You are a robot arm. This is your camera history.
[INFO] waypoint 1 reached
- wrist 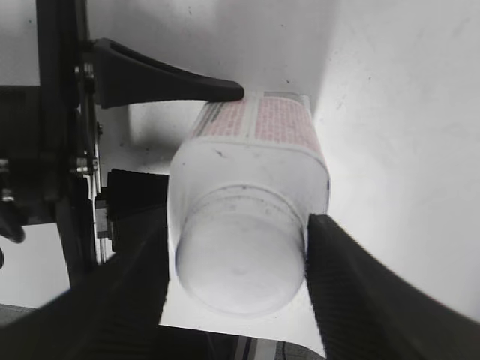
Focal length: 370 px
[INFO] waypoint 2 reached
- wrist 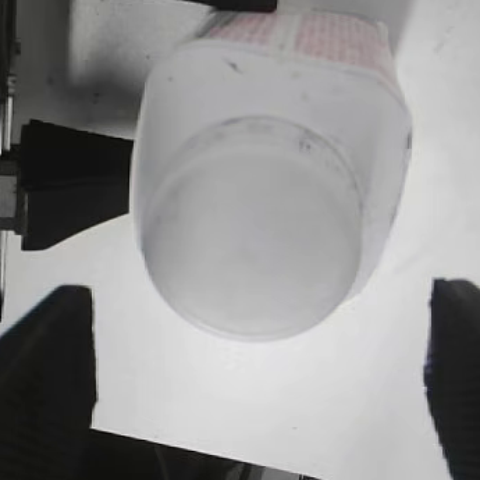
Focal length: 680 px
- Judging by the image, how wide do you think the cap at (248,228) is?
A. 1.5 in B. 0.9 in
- A
